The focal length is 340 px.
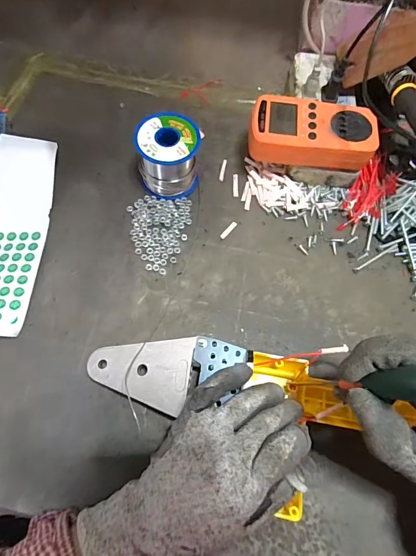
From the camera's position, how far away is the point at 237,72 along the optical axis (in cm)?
46.5

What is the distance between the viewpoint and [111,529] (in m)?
0.238

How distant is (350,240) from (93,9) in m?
0.511

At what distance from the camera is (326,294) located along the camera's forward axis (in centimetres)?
35.6

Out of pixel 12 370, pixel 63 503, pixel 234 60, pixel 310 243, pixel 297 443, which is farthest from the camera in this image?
pixel 234 60

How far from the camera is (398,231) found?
1.251 ft

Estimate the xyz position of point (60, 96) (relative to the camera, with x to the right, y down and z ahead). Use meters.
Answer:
(-0.191, -0.235, 0.429)

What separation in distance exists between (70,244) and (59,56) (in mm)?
301

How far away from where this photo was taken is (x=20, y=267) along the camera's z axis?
13.09 inches

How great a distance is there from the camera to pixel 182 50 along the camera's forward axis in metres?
0.481

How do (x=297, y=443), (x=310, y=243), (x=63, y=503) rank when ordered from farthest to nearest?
(x=310, y=243) > (x=63, y=503) > (x=297, y=443)

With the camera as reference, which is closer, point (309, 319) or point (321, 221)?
point (309, 319)

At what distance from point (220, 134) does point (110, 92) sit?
15.6 cm

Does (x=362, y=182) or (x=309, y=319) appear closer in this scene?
(x=309, y=319)

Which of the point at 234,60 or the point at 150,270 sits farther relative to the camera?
the point at 234,60

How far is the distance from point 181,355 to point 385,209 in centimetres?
27.5

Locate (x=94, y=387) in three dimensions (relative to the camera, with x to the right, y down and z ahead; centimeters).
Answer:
(-10.0, 9.6, 30.3)

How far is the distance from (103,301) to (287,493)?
222 mm

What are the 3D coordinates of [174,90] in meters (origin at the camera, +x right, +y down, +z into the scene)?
(-0.044, -0.250, 0.446)

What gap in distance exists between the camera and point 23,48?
45.9cm

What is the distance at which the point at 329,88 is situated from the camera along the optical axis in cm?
40.5

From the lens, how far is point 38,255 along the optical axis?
1.123ft

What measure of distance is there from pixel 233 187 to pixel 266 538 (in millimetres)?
327
